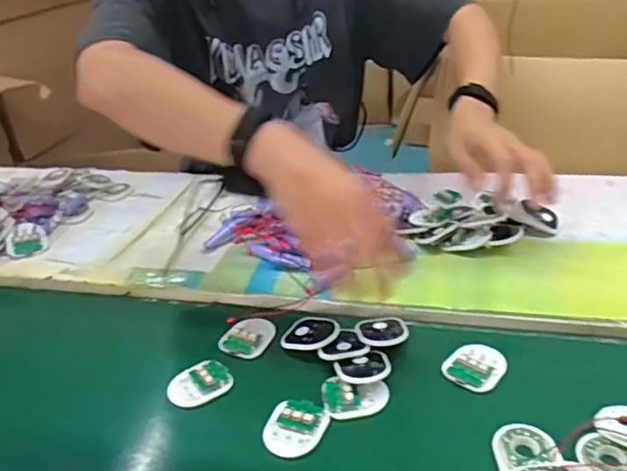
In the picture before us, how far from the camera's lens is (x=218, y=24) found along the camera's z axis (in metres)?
0.872

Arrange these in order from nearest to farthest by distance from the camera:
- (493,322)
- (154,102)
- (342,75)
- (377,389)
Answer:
(377,389) → (493,322) → (154,102) → (342,75)

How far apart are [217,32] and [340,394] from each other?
0.602 m

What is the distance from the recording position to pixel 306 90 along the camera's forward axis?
3.194ft

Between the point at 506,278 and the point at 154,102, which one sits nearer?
the point at 506,278

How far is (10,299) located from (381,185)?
1.813 ft

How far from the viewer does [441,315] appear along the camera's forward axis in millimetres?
599

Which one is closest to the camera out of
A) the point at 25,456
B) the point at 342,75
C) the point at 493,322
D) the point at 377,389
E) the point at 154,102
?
the point at 377,389

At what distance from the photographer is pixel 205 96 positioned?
2.647 feet

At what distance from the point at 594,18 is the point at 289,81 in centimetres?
104.8

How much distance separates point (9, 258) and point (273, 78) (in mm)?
478

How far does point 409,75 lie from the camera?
1031 millimetres

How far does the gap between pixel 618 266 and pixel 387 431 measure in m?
0.327

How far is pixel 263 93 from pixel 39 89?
1.129 m

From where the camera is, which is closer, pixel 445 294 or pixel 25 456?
pixel 445 294

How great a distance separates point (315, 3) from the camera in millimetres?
912

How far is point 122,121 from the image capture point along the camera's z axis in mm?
706

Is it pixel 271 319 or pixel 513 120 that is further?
pixel 513 120

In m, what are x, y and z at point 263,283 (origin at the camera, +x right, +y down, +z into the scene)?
(-0.061, 0.057, 0.685)

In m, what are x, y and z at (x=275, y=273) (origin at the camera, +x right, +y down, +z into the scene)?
(-0.046, 0.046, 0.686)

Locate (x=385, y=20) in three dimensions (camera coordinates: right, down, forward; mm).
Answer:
(122, -362, 964)

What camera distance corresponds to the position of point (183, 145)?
2.668 feet

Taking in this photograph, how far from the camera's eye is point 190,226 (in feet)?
2.578
